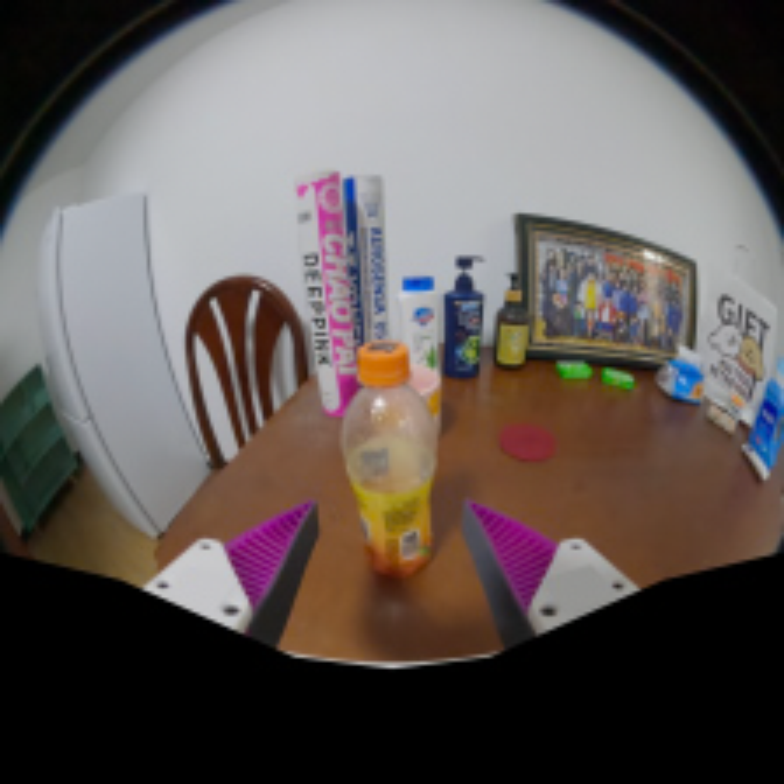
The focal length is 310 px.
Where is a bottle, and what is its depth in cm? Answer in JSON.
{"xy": [386, 435], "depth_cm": 17.2}
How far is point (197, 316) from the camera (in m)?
0.744
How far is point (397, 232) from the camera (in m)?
0.704
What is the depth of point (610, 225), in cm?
57.1
